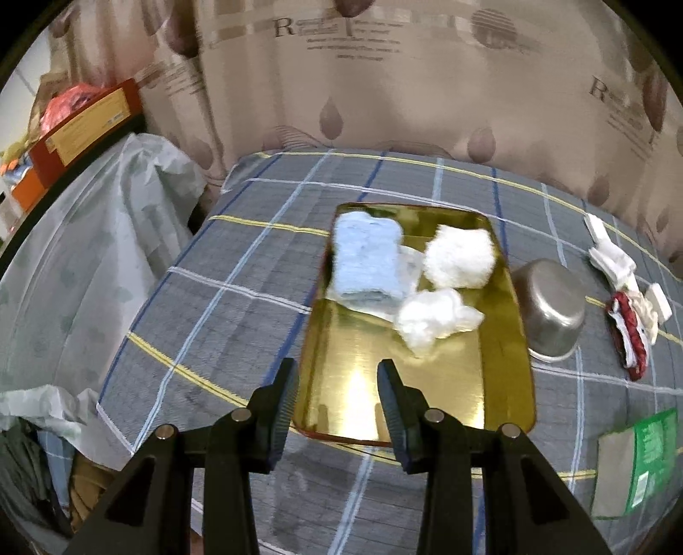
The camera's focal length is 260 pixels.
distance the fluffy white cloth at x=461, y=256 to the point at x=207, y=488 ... 25 cm
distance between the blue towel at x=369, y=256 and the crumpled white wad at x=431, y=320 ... 8 cm
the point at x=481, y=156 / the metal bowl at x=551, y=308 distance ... 33 cm
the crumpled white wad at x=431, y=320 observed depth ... 20 cm
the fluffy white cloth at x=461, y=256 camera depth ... 23 cm
